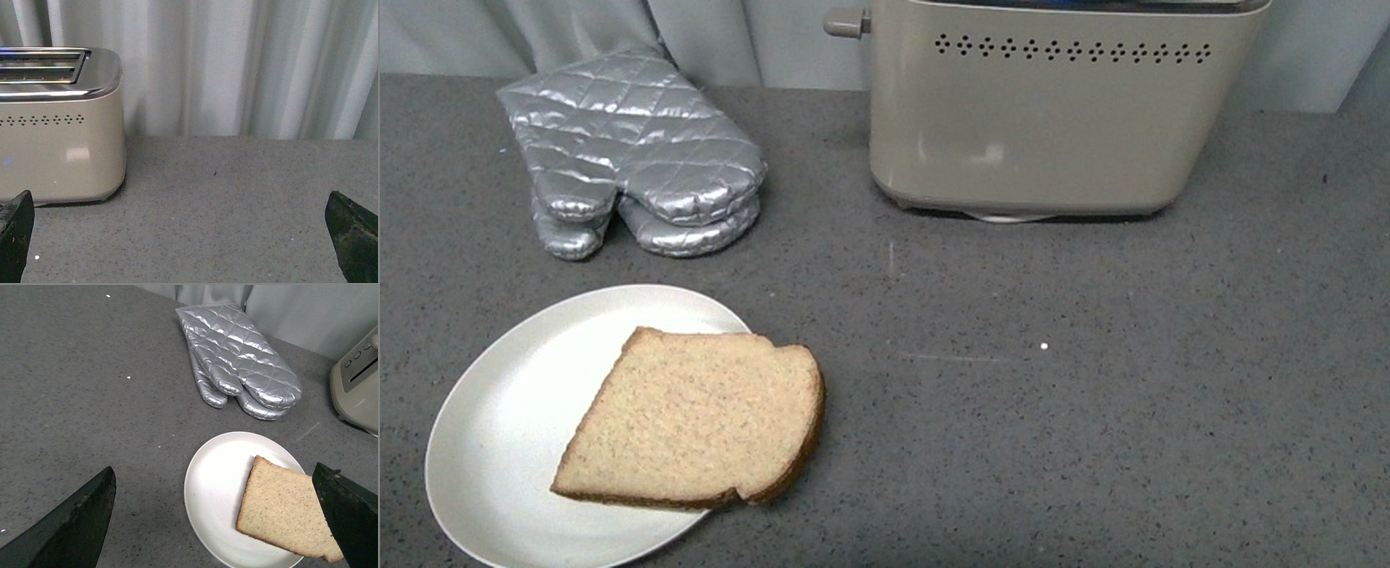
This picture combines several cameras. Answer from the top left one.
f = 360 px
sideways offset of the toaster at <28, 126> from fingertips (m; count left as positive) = 0.144
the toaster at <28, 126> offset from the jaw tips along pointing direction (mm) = 281
